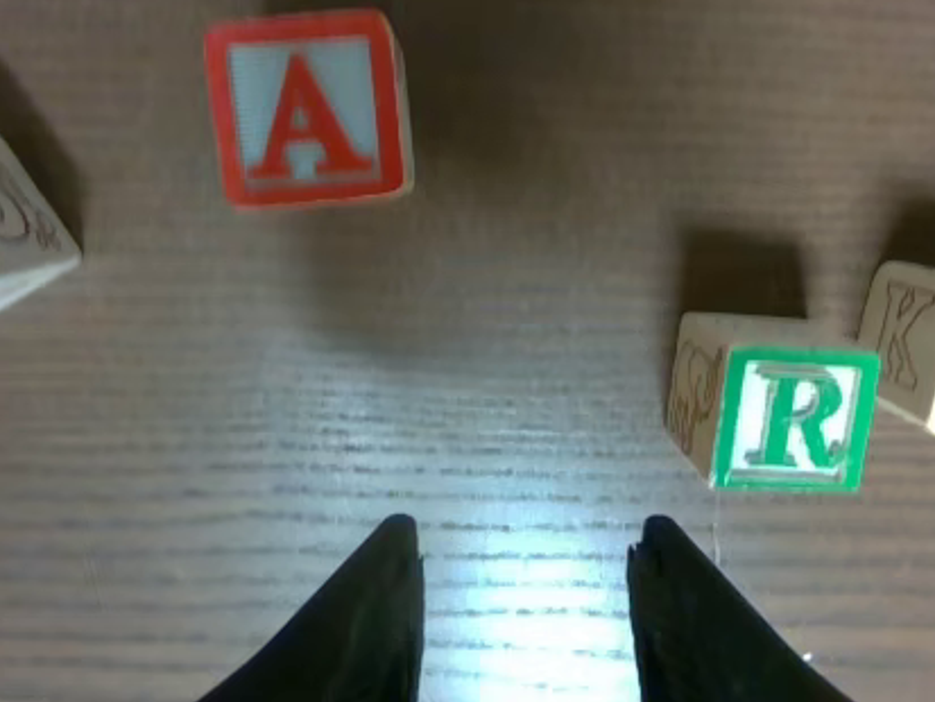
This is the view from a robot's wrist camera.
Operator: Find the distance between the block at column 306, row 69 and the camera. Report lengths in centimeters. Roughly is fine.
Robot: 12
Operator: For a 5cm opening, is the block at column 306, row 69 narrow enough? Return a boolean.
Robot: True
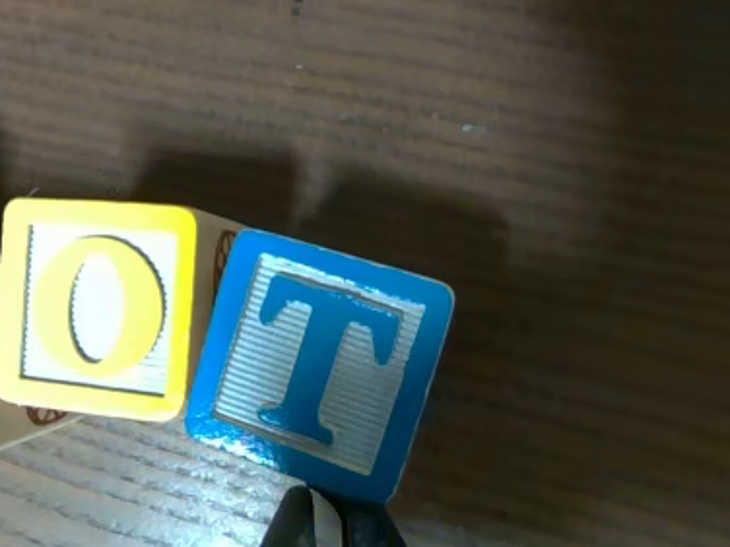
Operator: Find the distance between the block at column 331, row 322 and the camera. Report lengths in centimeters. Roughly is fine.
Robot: 8
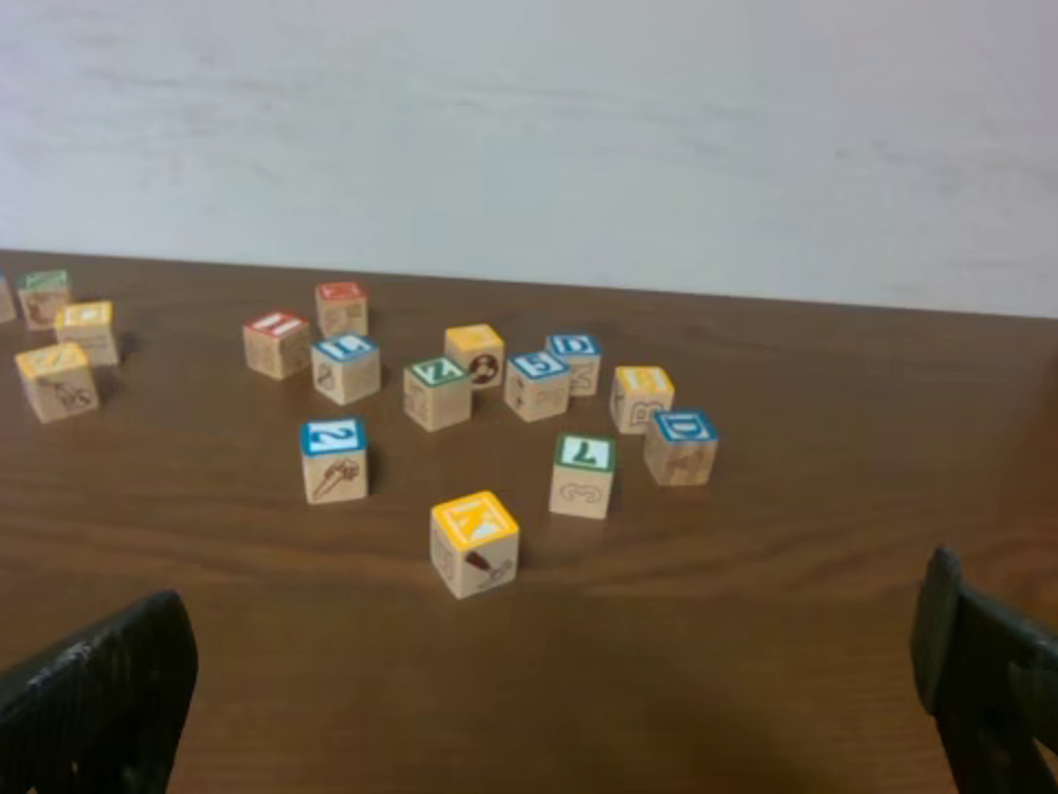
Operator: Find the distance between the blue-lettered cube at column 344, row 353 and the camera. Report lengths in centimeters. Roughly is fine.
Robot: 43
